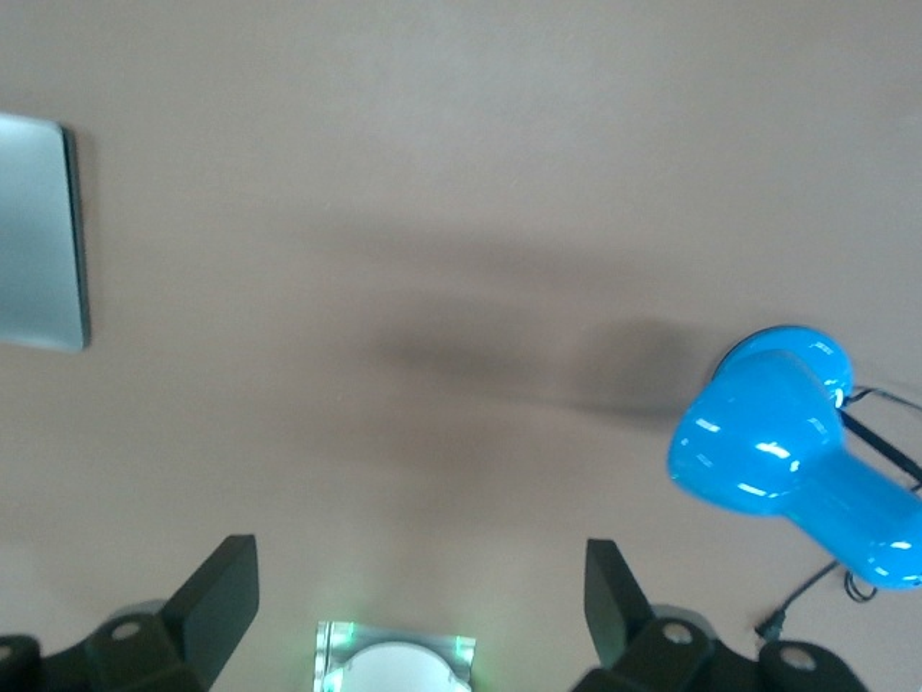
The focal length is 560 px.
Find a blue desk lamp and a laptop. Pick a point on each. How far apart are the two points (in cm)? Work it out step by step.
Blue desk lamp: at (778, 447), depth: about 31.7 cm
Laptop: at (36, 229), depth: about 50.8 cm
Offset in the image plane: about 59.7 cm
Depth offset = 50.8 - 31.7 = 19.1 cm
Total distance = sqrt(offset in the image plane^2 + depth offset^2) = sqrt(59.7^2 + 19.1^2) = 62.7 cm
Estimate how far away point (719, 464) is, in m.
0.334
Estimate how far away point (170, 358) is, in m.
0.561
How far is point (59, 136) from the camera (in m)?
0.478
